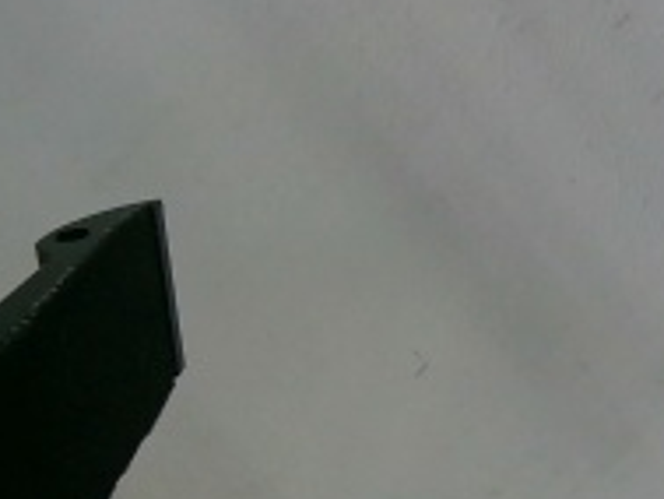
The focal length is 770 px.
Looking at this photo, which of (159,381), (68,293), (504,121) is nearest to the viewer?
(68,293)

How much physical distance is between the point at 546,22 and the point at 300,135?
0.278 feet

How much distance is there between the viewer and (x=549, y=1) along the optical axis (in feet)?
0.75

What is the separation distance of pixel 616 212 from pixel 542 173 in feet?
0.09

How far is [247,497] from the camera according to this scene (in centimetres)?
25.5

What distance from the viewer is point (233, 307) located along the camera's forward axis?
246 millimetres

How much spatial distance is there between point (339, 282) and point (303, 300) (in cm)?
1.2

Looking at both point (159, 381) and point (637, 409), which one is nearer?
point (159, 381)

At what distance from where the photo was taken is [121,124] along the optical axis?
240 millimetres

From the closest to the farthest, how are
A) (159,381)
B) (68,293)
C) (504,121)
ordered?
(68,293), (159,381), (504,121)

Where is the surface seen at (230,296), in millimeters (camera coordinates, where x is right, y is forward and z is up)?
(-30, 246, -14)

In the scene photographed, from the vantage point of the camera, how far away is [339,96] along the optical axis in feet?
0.77

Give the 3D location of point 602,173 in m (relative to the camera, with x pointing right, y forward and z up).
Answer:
(0.087, 0.235, 0.024)

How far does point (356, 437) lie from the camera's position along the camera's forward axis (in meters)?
0.25

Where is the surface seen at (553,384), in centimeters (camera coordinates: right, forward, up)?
(7.2, 24.6, -4.4)

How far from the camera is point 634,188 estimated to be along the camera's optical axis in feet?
0.77

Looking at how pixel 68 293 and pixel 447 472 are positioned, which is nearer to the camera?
pixel 68 293

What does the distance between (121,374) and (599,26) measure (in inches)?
7.59

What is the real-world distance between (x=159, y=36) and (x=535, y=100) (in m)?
0.12

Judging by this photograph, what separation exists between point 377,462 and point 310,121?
0.11 metres

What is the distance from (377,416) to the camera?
25.0 cm

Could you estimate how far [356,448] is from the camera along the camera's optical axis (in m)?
0.25

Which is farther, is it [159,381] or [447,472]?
[447,472]
